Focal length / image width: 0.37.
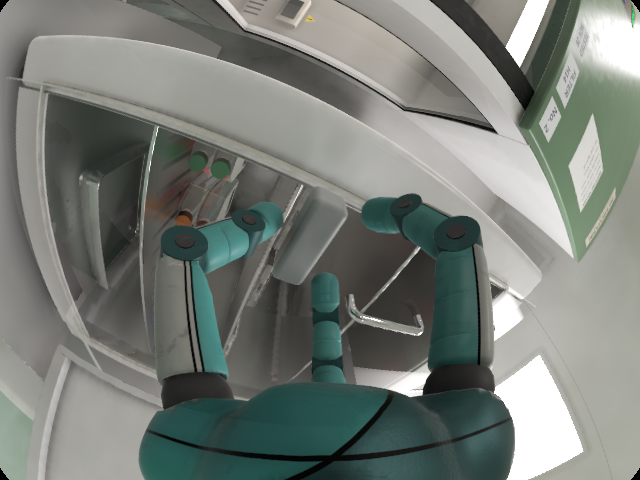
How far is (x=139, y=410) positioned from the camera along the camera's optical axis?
12.77 inches

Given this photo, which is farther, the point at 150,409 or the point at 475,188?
the point at 475,188

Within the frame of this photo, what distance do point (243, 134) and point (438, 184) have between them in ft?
0.540

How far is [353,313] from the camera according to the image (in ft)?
0.561

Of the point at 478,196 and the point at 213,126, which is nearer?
the point at 213,126

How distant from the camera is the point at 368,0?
16.9 centimetres

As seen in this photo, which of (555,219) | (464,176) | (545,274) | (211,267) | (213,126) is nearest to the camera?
(211,267)

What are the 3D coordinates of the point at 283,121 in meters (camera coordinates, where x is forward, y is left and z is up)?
(0.152, 0.026, 0.084)

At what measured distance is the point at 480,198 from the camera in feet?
3.971

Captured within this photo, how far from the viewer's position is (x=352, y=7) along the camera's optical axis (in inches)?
7.96

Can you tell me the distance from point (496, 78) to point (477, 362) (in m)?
0.354

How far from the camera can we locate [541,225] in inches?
26.21

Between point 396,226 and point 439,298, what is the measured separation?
0.053m

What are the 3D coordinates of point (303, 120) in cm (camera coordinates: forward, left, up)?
(15.3, 1.2, 8.4)

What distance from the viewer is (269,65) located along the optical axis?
806 mm

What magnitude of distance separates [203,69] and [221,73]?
15 millimetres

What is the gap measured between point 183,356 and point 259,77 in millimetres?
169

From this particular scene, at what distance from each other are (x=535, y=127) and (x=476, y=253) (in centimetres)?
34.9

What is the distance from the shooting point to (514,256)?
241mm

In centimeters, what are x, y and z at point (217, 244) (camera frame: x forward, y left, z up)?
(8.5, 3.9, -0.2)

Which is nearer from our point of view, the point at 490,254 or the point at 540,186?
the point at 490,254

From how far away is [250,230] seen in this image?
100mm

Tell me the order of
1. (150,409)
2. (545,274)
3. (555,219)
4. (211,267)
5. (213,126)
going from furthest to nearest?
(545,274) → (555,219) → (150,409) → (213,126) → (211,267)
